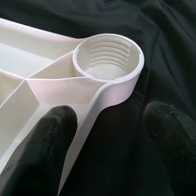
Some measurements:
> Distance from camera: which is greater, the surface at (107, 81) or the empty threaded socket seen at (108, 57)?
empty threaded socket seen at (108, 57)
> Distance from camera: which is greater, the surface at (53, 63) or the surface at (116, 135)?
surface at (53, 63)
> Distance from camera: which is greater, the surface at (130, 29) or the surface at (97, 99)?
surface at (130, 29)
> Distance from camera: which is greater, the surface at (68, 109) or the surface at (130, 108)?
surface at (130, 108)
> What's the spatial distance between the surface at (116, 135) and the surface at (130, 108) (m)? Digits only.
0.031
